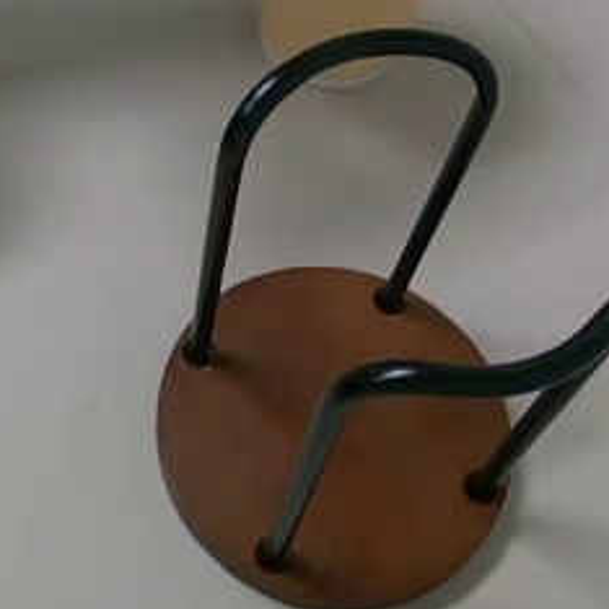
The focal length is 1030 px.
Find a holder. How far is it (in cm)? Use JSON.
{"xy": [275, 364], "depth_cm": 31.1}
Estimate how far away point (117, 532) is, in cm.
28.2
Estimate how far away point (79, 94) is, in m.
0.374
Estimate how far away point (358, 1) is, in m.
0.353
